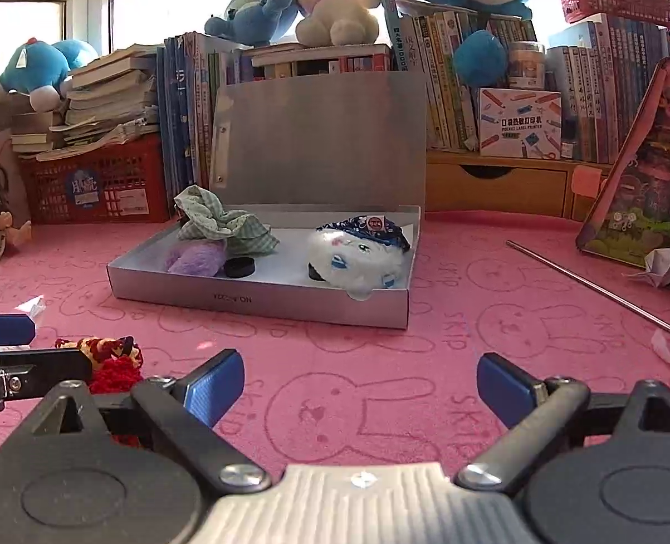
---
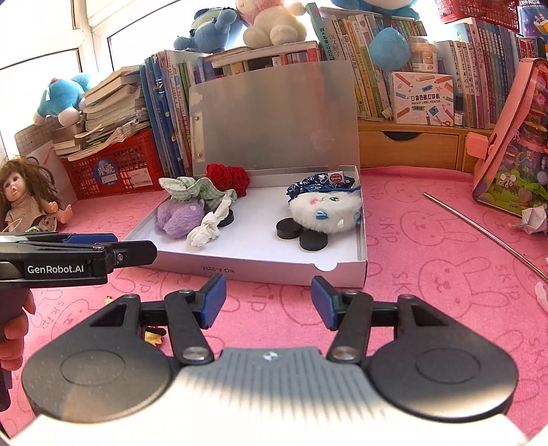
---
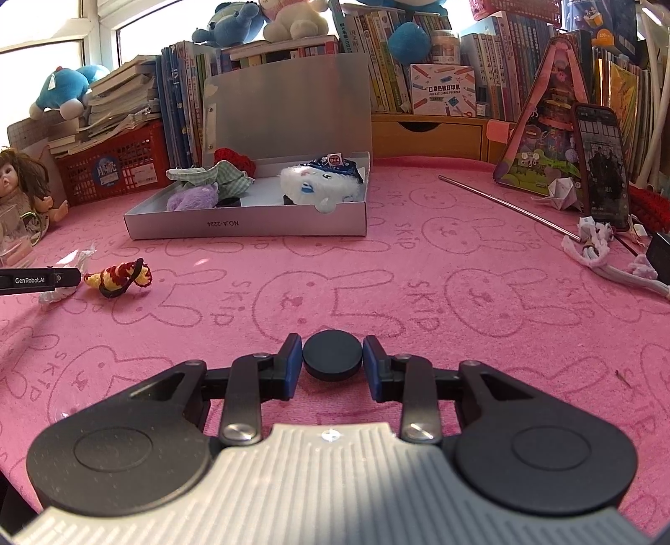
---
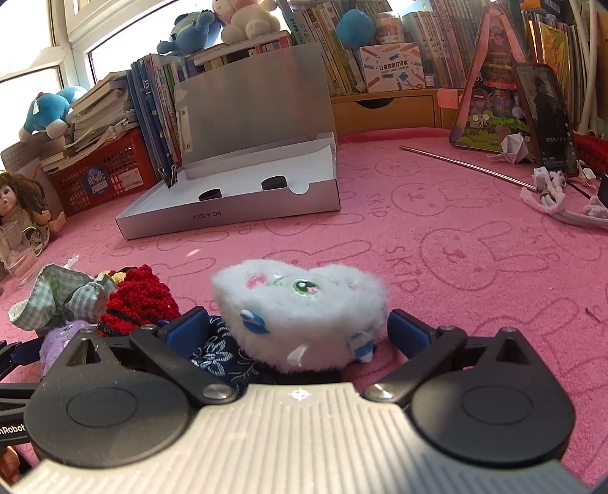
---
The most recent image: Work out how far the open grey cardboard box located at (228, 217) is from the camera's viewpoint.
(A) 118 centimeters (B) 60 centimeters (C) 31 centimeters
C
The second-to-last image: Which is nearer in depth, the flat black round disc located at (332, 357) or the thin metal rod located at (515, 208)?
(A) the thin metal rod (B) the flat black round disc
B
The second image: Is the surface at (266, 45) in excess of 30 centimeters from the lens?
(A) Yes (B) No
A
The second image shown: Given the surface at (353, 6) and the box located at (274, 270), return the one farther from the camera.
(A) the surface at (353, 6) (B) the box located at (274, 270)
A
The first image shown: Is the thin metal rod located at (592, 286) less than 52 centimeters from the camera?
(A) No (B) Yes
B
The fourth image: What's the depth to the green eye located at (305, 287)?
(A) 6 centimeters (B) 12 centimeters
B
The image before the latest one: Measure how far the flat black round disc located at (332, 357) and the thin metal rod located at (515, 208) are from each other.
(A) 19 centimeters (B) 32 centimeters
B
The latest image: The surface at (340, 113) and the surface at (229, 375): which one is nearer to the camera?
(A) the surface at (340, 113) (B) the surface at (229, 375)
B
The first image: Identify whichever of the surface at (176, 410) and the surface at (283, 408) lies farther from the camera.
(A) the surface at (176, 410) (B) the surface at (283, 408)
B
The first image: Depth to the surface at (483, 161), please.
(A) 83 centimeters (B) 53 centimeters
B
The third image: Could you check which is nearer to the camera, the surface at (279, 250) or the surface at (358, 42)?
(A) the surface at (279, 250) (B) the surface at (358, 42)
A
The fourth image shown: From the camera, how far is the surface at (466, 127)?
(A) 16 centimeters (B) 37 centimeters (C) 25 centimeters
B
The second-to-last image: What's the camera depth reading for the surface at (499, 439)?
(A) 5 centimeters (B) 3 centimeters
A
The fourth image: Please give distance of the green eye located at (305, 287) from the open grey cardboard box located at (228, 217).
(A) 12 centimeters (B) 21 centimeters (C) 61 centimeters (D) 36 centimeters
B
